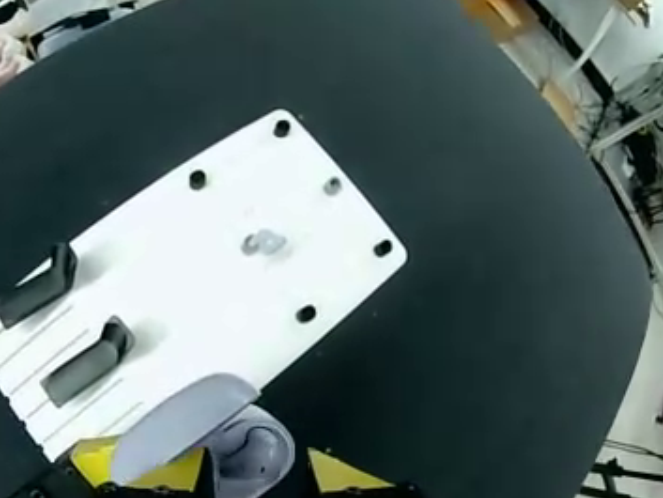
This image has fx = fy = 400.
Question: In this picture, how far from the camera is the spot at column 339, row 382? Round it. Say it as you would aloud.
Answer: Eleven inches

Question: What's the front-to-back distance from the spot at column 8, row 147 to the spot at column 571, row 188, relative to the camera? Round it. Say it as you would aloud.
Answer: Eight inches

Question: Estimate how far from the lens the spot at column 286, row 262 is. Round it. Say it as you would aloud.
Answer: Eleven inches

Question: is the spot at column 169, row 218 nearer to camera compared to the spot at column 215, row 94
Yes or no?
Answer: Yes

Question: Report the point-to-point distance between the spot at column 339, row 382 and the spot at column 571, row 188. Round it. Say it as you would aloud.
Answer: Sixteen inches

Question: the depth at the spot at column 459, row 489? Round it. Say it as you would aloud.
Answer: Eleven inches

